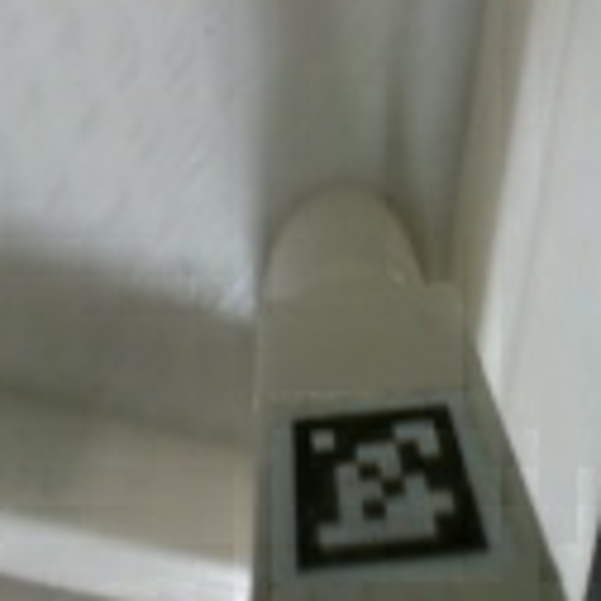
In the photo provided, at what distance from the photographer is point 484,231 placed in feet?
0.422

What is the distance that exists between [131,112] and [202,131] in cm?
1.3

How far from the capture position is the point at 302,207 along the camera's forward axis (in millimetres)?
146

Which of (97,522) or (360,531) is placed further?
(97,522)

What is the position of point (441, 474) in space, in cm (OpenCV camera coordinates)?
(1.5, 1.0, 7.9)

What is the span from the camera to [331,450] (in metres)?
0.083

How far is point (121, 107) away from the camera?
0.467ft

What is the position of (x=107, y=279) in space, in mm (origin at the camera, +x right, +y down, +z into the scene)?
(-37, -2, 149)

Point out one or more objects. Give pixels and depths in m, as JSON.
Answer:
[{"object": "leg", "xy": [398, 498], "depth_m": 0.078}, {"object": "panel", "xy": [54, 116], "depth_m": 0.142}]

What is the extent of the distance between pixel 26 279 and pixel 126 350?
0.78 inches

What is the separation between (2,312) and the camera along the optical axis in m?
0.149

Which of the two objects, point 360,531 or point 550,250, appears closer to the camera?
point 360,531

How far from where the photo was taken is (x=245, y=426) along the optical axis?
15.6 cm

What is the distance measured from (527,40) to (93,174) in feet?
0.263

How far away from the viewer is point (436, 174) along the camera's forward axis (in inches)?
5.77

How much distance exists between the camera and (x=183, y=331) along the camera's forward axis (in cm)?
15.1

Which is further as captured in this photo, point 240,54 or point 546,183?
point 240,54
